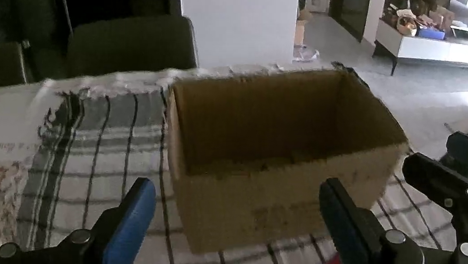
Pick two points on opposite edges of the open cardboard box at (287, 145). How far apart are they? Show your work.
Actual span ≈ 19.7 cm
Opposite edges: (283, 73), (294, 237)
Span in pixels = √((294 − 283)² + (237 − 73)²) = 164 px
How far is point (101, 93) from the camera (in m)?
0.56
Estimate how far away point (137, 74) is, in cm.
62.3
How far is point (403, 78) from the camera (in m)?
2.10
